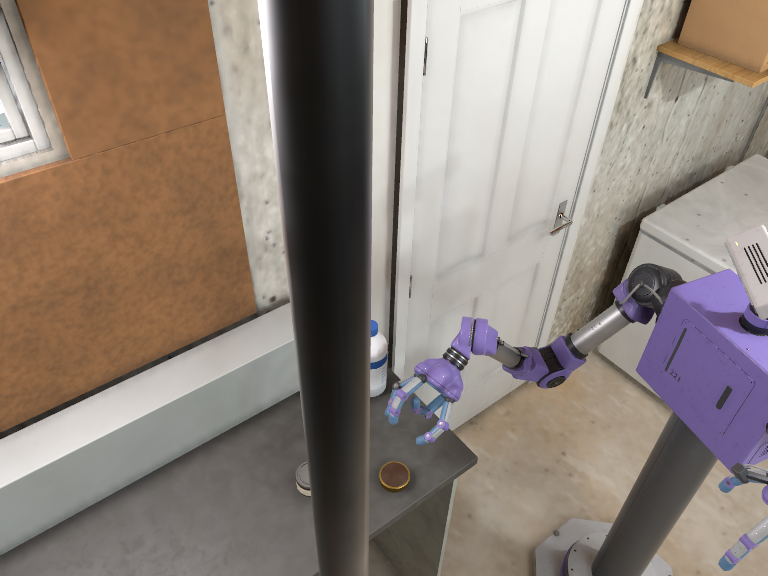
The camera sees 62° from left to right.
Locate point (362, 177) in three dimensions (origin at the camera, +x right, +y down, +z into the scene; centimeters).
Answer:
(-1.2, -6.2, 35.9)

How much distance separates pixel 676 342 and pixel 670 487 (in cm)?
49.0

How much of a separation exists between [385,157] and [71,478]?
3.491ft

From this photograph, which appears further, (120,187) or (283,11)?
(120,187)

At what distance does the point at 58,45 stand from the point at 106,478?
0.95m

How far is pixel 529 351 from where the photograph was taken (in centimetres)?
173.9

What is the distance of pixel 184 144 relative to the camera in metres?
1.30

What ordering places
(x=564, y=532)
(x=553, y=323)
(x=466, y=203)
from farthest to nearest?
(x=553, y=323)
(x=564, y=532)
(x=466, y=203)

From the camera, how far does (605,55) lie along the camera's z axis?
2.00 metres

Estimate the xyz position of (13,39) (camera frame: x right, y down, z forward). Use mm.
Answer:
(-595, -399, 1036)

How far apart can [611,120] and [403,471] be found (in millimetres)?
1505

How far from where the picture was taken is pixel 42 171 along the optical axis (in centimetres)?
115.7

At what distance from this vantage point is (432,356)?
2401mm

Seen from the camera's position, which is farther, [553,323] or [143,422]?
[553,323]

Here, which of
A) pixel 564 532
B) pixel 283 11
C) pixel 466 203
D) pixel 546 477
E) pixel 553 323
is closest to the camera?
pixel 283 11

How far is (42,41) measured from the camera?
1.04 metres

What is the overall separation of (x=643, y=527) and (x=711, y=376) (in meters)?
0.70

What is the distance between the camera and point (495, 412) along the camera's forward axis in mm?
2970

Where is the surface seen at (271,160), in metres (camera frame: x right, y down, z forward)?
(-0.259, -0.294, 1.484)

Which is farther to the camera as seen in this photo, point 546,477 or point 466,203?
point 546,477

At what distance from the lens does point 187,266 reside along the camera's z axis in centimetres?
147.9

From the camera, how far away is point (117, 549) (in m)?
1.44

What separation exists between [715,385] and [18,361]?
1517 millimetres
